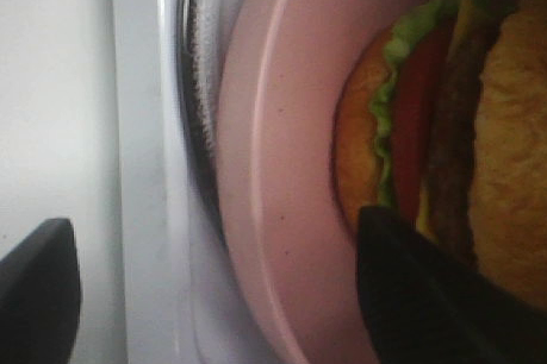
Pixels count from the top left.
what's the in-plane offset to the burger at x=462, y=120 from the tool tip's line
0.08 m right / 0.00 m up.
distance camera the burger at x=462, y=120
Roughly 0.18 m.
